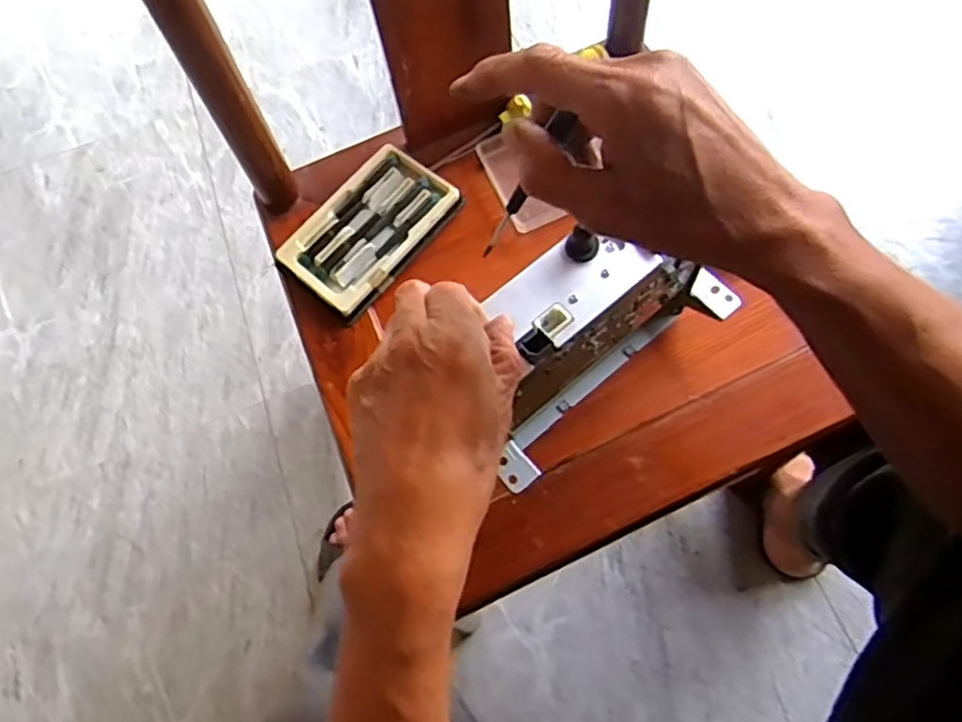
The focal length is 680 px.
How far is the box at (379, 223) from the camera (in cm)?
59.1
